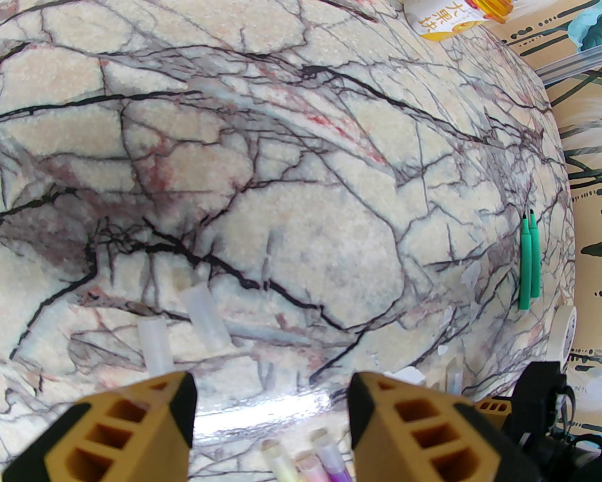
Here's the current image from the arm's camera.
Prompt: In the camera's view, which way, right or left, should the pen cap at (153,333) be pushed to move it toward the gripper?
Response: right

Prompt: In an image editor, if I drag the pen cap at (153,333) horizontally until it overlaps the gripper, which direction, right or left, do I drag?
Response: right

